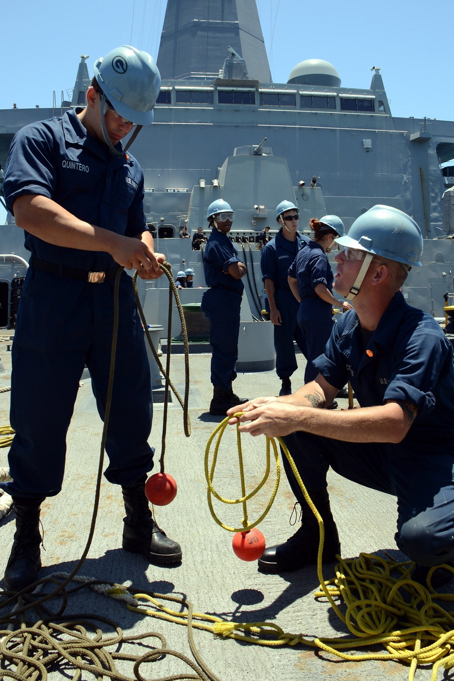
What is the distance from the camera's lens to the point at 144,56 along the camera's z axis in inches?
79.1

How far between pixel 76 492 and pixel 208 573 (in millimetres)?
1061

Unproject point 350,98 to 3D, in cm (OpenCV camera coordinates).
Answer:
(505, -992, 2308)

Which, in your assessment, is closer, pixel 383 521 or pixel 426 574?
pixel 426 574

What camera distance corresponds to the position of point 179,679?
1453mm

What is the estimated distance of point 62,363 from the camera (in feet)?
6.58

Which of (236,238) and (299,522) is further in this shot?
(236,238)

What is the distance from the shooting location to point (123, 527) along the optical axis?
2.43 m

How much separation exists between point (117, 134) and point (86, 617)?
1658mm

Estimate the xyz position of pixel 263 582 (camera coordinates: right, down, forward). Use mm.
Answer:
(130, 854, 2024)

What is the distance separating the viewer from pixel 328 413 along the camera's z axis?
5.58ft

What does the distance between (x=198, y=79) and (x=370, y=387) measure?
25345 millimetres

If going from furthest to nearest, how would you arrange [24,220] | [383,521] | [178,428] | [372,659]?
[178,428]
[383,521]
[24,220]
[372,659]

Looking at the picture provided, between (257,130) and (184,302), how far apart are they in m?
11.9

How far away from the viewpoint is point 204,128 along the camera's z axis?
21.4 m

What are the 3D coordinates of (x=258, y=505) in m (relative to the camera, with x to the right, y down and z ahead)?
(0.15, 0.78, 2.71)

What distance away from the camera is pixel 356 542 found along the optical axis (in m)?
2.27

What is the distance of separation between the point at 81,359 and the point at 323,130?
21969mm

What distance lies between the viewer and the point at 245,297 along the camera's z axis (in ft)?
29.1

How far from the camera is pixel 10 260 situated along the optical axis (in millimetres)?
11981

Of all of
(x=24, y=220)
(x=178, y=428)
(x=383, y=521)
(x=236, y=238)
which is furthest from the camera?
(x=236, y=238)

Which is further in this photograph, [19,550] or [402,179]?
[402,179]

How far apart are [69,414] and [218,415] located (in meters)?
2.78
